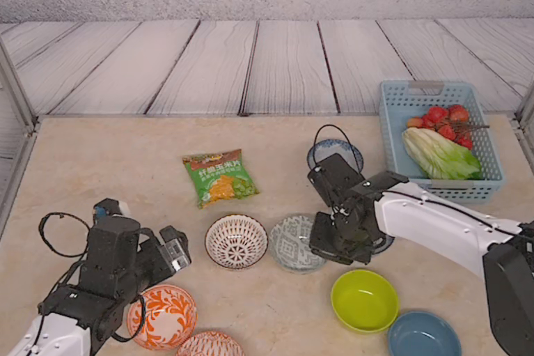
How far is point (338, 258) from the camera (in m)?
0.853
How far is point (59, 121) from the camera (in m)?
1.254
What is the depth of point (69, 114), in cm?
126.9
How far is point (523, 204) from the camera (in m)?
1.077
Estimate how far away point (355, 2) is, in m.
1.050
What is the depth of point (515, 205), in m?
1.079
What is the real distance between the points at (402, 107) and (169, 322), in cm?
72.3
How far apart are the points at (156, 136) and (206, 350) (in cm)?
52.5
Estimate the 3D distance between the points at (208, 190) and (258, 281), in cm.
21.1
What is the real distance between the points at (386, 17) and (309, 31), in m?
0.159
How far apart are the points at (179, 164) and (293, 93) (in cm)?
31.8
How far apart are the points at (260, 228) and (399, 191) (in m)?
0.359
